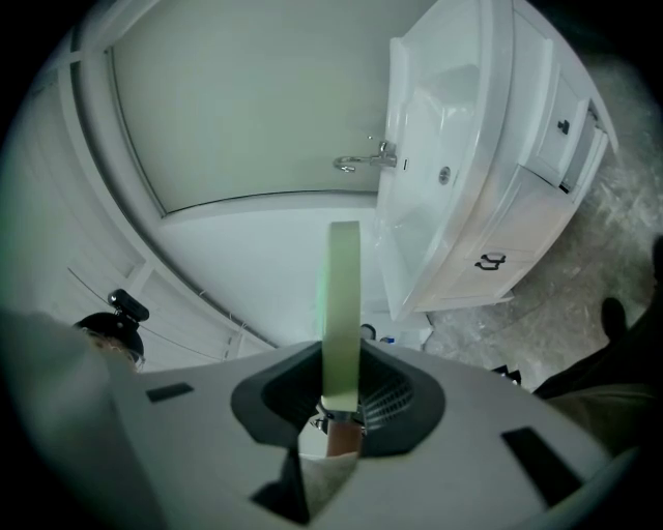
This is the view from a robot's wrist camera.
**Question:** Give a pixel on a sink, and its distance along the optical axis in millimeters.
**Answer:** x=435, y=207, 537 millimeters

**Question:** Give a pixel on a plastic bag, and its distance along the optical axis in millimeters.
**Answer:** I don't see any plastic bag in this image.

**Question:** what depth is the spot at pixel x=276, y=325 at
Answer in a sentence.
**Answer:** The estimated depth of the spot at pixel x=276, y=325 from the camera is 2409 millimeters.

